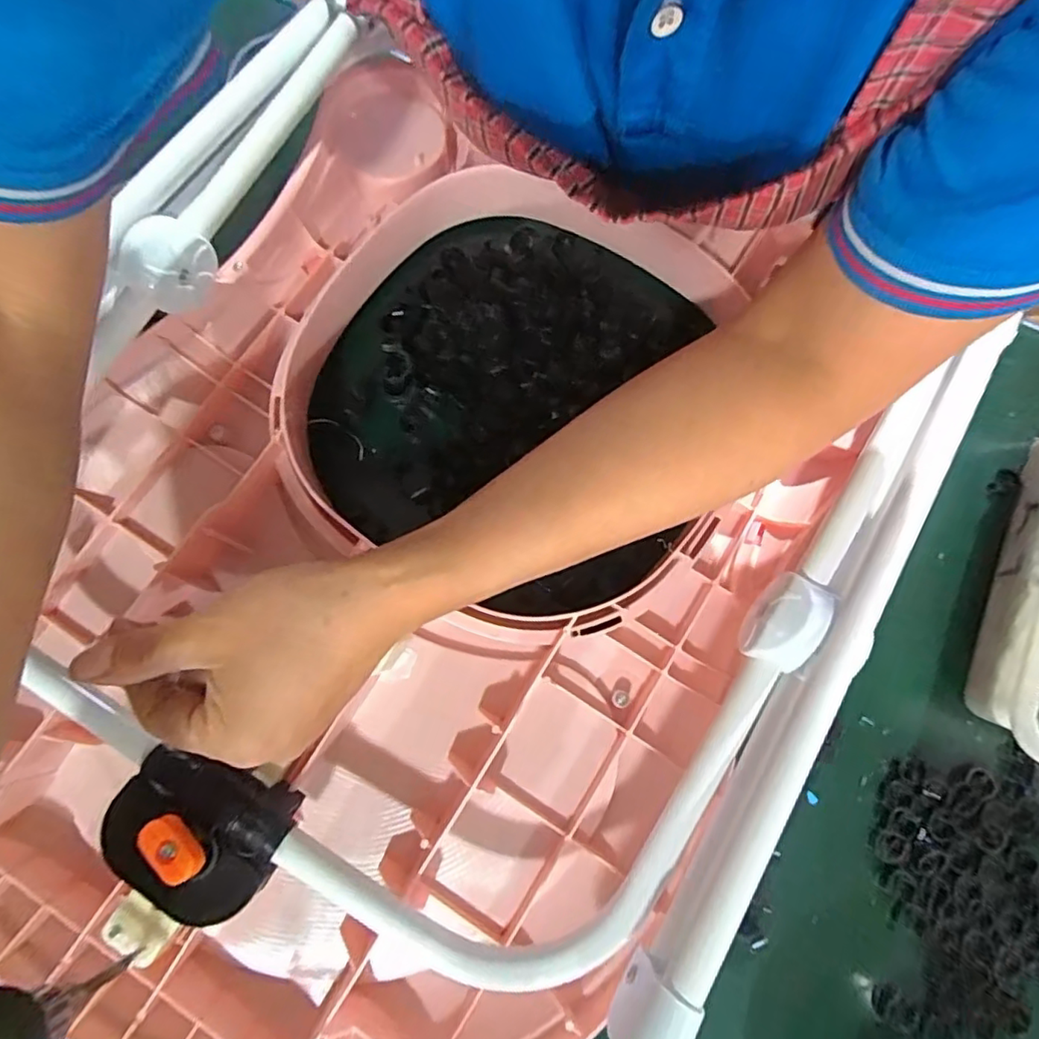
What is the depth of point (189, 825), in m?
0.261
